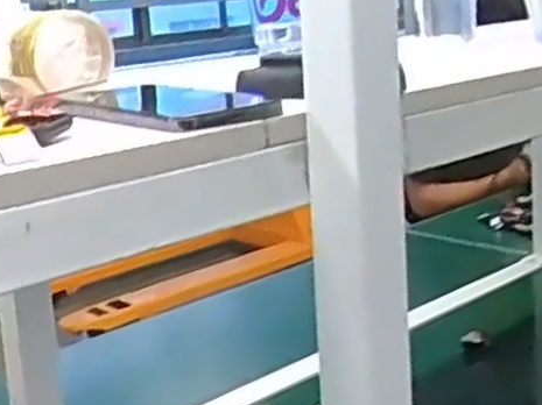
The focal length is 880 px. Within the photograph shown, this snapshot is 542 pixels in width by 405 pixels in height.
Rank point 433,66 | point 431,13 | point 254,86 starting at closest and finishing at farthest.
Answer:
1. point 254,86
2. point 431,13
3. point 433,66

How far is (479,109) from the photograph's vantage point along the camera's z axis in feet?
5.33

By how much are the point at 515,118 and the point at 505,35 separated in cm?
65.9

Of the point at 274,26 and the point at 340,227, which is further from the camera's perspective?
the point at 274,26

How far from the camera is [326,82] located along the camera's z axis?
496mm

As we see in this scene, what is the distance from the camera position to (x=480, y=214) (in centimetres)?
167.8

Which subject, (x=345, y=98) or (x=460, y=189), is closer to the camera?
(x=345, y=98)

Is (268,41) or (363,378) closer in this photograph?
(363,378)

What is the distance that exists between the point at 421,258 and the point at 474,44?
704mm

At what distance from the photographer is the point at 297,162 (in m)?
0.52

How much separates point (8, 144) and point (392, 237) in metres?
0.22

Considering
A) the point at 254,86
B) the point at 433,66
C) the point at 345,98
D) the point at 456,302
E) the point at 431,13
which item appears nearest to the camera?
the point at 345,98

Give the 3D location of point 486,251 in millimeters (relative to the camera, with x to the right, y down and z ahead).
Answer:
(362, 82, 1514)

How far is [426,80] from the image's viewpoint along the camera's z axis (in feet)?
3.44

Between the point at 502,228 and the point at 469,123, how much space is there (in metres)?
0.22

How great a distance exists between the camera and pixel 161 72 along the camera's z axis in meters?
0.67

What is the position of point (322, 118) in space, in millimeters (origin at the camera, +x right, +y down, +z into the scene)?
(29, -48, 502)

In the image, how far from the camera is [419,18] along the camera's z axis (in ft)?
3.12

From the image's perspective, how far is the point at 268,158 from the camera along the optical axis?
20.65 inches

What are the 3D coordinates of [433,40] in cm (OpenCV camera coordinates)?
(17.5, -17.6, 95.8)

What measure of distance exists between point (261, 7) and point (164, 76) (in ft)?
0.32

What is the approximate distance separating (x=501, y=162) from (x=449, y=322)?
0.34 metres

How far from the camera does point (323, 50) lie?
0.49m
